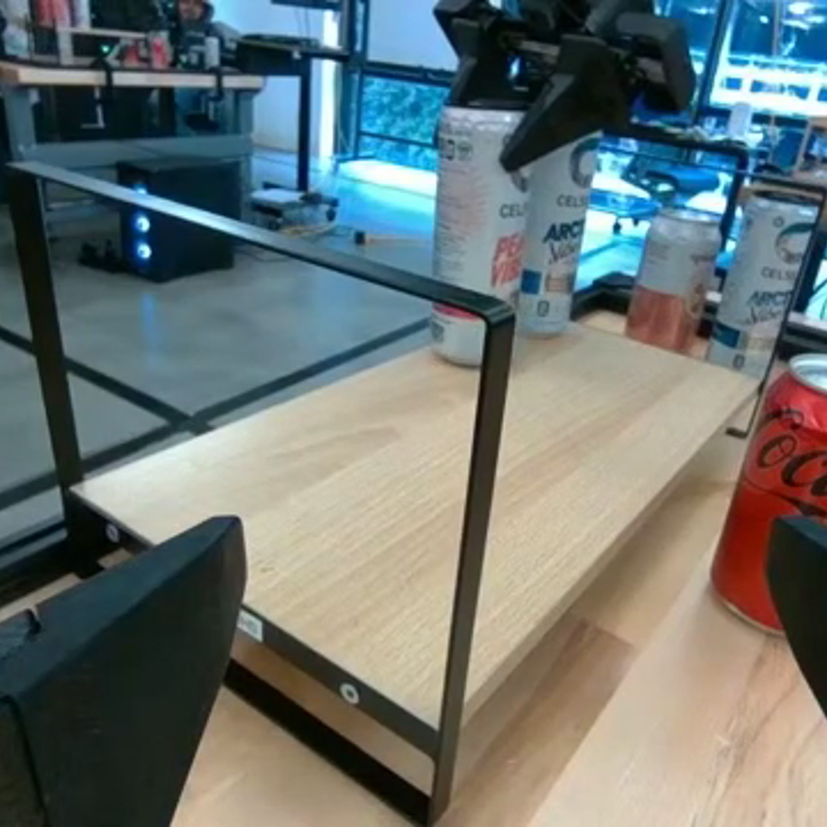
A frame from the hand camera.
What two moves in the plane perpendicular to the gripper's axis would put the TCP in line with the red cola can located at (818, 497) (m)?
right by 0.154 m and down by 0.085 m
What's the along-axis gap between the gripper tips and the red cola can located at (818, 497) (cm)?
19.4 cm
